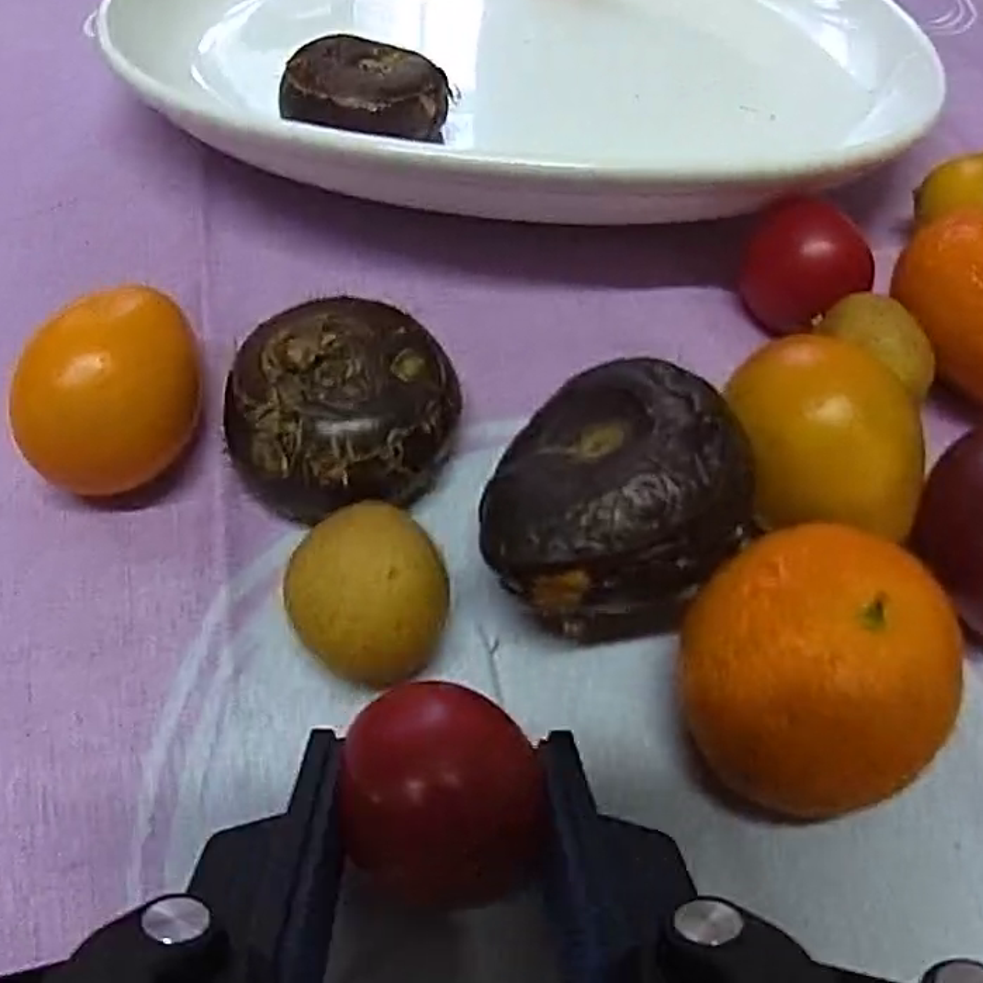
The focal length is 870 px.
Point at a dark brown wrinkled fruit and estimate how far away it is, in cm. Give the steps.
Pixel: (345, 398)
Opposite edges: (225, 430), (457, 381)
Size in the image = sqrt((457 - 225)^2 + (430 - 381)^2) = 237 px
Actual size: about 4.1 cm
Depth = focal length * actual size / size in the image = 870 * 4.1 / 237 = 15.1 cm
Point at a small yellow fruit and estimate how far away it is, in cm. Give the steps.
Pixel: (367, 582)
Opposite edges: (309, 532), (432, 656)
Size in the image = sqrt((432 - 309)^2 + (656 - 532)^2) = 175 px
Actual size: about 2.6 cm
Depth = focal length * actual size / size in the image = 870 * 2.6 / 175 = 12.9 cm
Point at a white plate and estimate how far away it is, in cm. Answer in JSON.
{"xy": [727, 69], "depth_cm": 23.4}
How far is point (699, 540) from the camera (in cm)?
11.8
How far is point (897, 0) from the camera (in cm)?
27.9
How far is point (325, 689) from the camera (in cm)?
13.6
